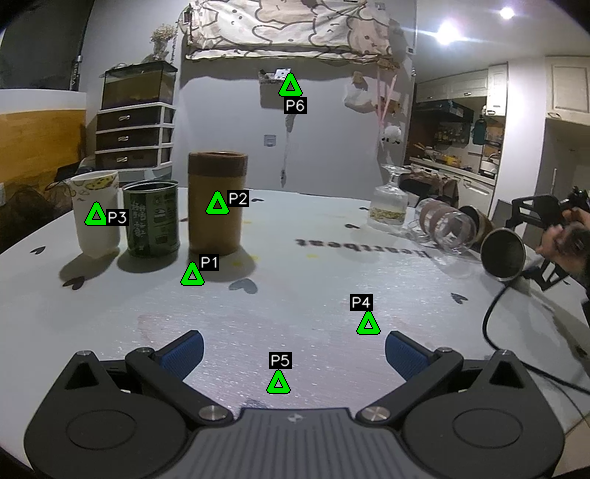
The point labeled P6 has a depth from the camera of 103.4 centimetres.
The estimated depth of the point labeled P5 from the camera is 16.7 centimetres.
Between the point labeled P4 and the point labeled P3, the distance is 31.0 centimetres.
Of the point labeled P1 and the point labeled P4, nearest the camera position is the point labeled P4.
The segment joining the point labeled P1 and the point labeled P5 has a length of 16.1 centimetres.
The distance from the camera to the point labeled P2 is 29.2 centimetres.
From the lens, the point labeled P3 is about 24.9 centimetres away.
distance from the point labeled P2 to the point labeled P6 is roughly 106.1 centimetres
